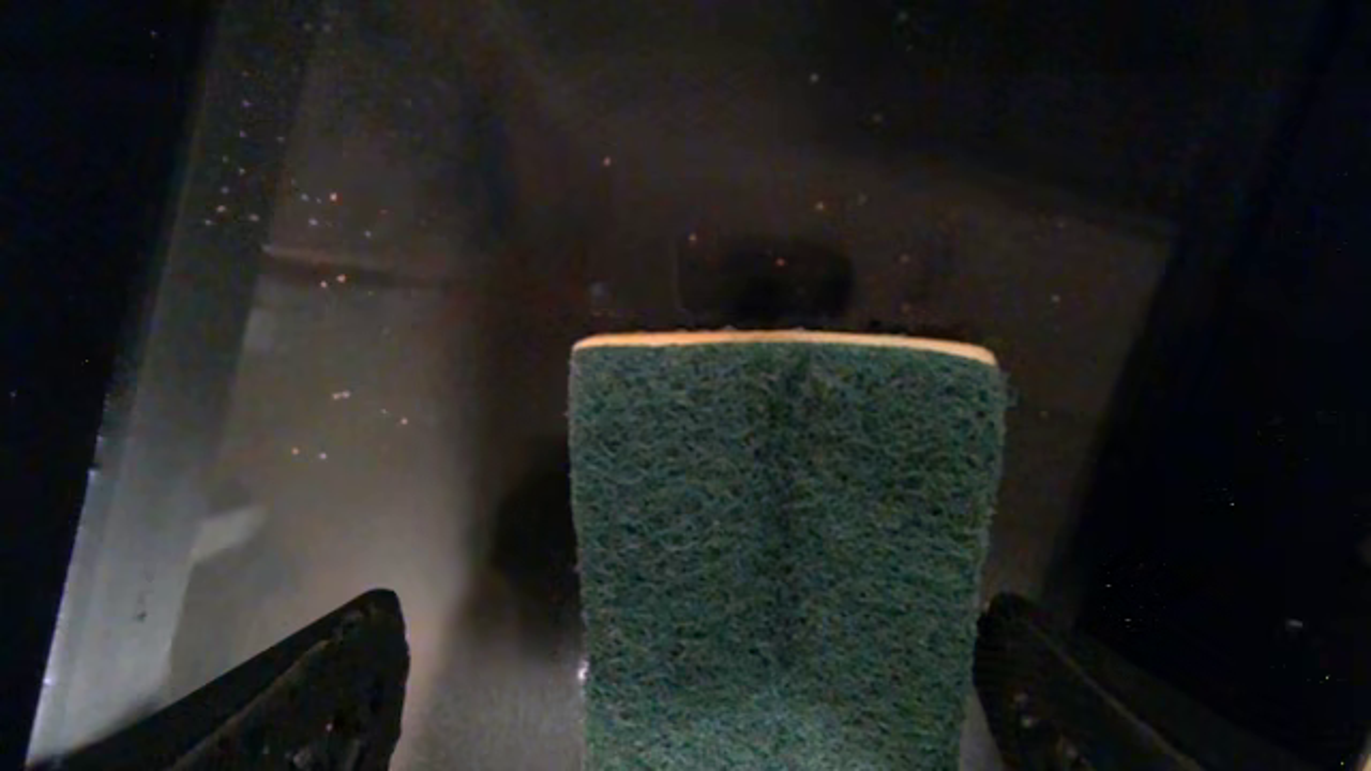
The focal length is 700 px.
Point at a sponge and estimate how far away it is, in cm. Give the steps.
Location: (787, 560)
Opposite edges: (577, 551), (986, 551)
Size in the image = 986 - 577 = 409 px
True size ≈ 4.8 cm
Depth = focal length * true size / size in the image = 700 * 4.8 / 409 = 8.2 cm
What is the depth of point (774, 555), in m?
0.082
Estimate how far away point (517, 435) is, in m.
0.118
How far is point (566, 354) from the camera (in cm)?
11.6
